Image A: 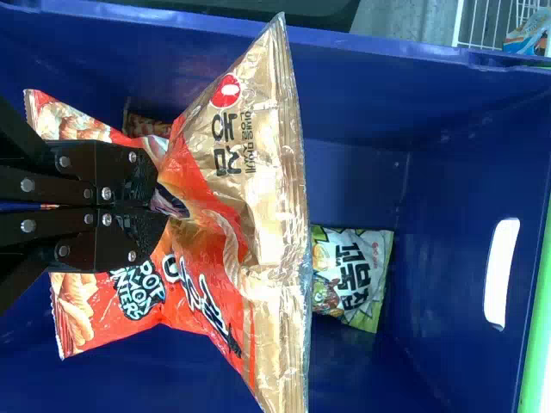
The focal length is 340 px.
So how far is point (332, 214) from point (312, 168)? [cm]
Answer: Approx. 5.2 centimetres.
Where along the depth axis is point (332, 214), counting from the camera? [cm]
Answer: Approx. 34.9 centimetres.
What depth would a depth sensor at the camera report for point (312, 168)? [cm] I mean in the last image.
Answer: Approx. 34.8 centimetres.
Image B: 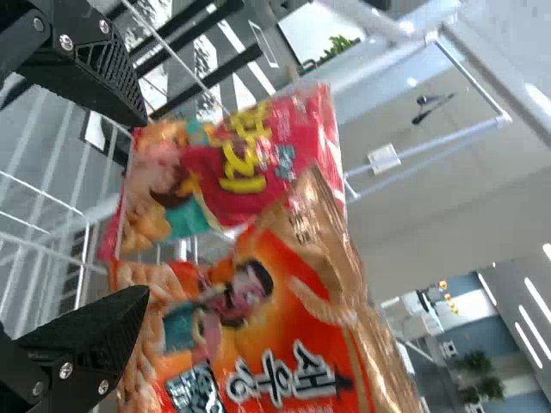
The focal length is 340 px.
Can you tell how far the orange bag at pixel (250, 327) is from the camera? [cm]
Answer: Approx. 22.1 centimetres.
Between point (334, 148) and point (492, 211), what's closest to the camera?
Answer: Point (334, 148).
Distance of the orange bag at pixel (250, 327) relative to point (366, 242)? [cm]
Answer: Approx. 122.5 centimetres.
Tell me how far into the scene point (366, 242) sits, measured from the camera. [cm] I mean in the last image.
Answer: Approx. 138.5 centimetres.
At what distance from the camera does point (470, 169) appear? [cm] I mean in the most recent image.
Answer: Approx. 128.4 centimetres.
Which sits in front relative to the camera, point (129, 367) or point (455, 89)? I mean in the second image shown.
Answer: Point (129, 367).
